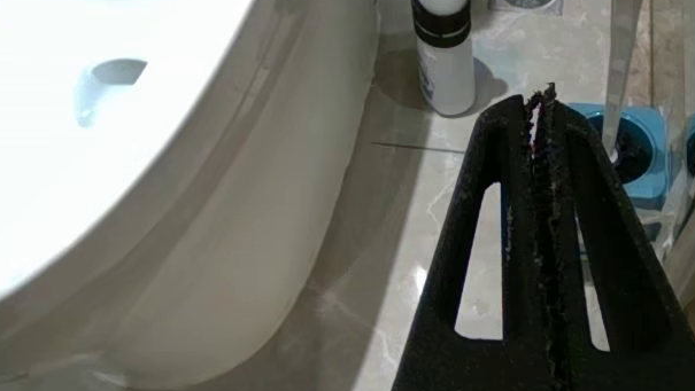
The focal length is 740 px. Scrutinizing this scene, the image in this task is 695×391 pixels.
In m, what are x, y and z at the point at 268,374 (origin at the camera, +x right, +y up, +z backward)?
(-0.080, -0.185, -0.794)

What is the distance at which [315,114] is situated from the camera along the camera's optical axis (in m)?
0.815

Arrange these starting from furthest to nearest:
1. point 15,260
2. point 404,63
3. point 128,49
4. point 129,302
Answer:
point 404,63 → point 128,49 → point 129,302 → point 15,260

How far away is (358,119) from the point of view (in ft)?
3.020

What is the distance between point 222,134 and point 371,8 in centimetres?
51.0

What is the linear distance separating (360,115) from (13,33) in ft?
1.301

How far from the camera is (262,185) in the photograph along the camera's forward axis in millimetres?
725

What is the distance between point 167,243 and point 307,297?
12.66 inches

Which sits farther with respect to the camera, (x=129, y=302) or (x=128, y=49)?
(x=128, y=49)

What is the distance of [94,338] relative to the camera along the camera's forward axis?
1.754ft

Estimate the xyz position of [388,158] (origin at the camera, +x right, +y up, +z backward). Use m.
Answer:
(0.051, 0.046, -0.899)

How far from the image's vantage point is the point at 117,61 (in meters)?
0.719

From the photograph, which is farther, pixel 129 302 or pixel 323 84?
pixel 323 84

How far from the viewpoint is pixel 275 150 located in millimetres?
738

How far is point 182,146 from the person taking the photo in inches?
18.27

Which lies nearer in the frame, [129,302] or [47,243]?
[47,243]

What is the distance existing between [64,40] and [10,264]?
356 mm

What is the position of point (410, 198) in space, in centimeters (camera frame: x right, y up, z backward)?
(7.5, -0.3, -86.5)

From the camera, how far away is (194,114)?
0.458 metres

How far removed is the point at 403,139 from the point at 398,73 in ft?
0.344

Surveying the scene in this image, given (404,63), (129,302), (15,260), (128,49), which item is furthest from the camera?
(404,63)

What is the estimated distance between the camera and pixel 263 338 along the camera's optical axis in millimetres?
798

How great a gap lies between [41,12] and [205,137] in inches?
11.60
